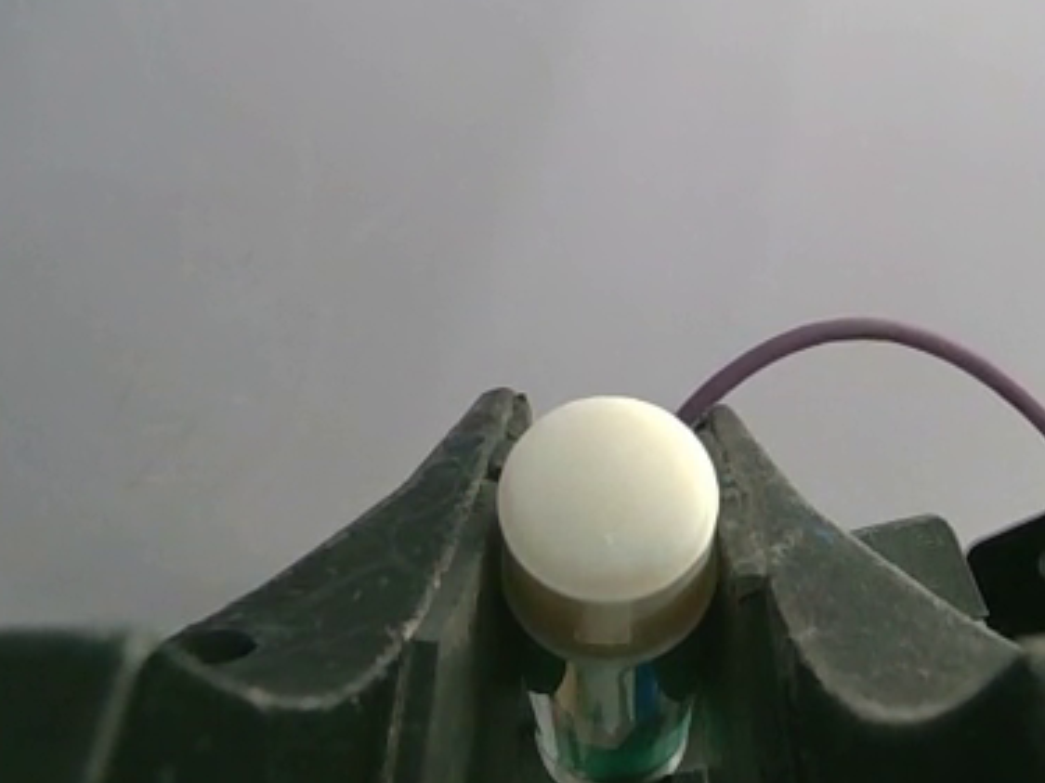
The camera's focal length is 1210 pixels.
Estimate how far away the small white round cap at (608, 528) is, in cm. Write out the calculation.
Actual span ~ 2.4 cm
Opposite edges: (608, 397), (608, 656)
Apparent span = 656 - 397 = 259 px
Depth = focal length * actual span / apparent span = 1210 * 2.4 / 259 = 11.2 cm
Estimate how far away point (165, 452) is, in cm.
79.9
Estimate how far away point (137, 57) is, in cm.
76.5
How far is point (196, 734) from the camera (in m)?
0.043
